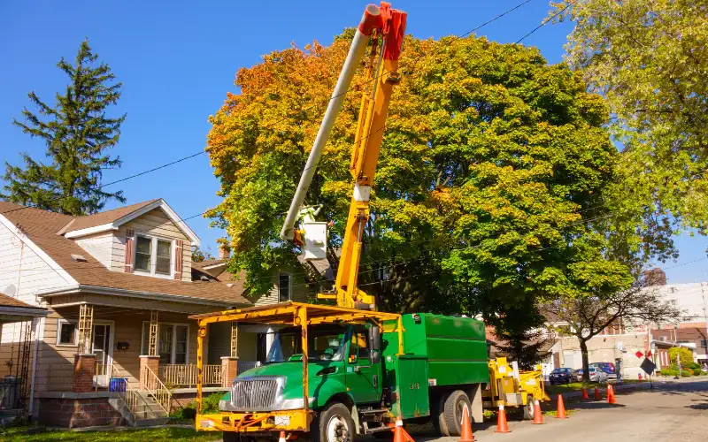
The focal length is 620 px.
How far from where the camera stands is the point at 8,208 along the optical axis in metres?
23.6

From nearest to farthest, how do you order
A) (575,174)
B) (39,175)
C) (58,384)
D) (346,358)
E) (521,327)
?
(346,358), (58,384), (575,174), (521,327), (39,175)

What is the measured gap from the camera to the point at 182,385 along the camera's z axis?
21812mm

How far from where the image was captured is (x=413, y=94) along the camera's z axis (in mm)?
24672

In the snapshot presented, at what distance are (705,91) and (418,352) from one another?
12799 millimetres

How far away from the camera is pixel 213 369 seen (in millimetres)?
23688

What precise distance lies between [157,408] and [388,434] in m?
9.40

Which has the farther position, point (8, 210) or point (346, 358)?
point (8, 210)

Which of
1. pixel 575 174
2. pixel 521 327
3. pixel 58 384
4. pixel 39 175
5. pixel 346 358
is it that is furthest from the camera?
pixel 39 175

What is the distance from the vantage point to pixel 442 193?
21.8m

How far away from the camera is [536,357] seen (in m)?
31.8

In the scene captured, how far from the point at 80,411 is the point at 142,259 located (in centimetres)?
715

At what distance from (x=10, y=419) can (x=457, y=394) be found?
13.0 m

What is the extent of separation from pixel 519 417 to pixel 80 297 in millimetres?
14103

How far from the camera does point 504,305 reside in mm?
25938

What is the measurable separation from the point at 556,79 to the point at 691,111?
5703 mm

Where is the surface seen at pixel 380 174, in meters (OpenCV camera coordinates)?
(0.86, -1.52, 20.36)

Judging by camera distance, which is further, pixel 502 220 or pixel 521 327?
pixel 521 327

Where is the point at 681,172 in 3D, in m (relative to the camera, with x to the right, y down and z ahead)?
(9.96, -1.47, 18.86)

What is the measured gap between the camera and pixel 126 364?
21828mm

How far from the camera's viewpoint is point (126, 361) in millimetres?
21859

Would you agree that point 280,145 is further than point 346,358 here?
Yes

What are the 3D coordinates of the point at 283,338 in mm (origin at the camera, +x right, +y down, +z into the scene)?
(-1424, 2373, 12562)
